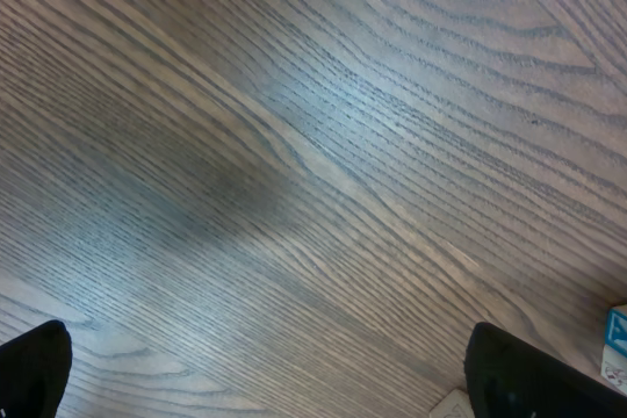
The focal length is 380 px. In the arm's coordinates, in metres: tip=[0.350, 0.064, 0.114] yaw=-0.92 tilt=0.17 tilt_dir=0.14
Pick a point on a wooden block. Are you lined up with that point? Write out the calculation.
Wooden block: pixel (615, 365)
Going straight down, the gripper lands at: (244, 204)
Error right in the image: about 0.254 m
Error up in the image: about -0.118 m
Image right, in the arm's axes = (cos(yaw), sin(yaw)) = (cos(-0.92), sin(-0.92)) = (0.606, -0.796)
Image up, in the arm's axes = (-sin(yaw), cos(yaw)) = (0.796, 0.606)
Move = error right * image right + error up * image up = 0.254 * (0.606, -0.796) + (-0.118) * (0.796, 0.606) = (0.060, -0.274) m
Goal = tip + move = (0.350, 0.064) + (0.060, -0.274) = (0.410, -0.210) m
Length of the move = sqrt(0.060^2 + (-0.274)^2) = 0.280 m
Lined up (within 0.02 m)? 0.280 >= 0.02, so no
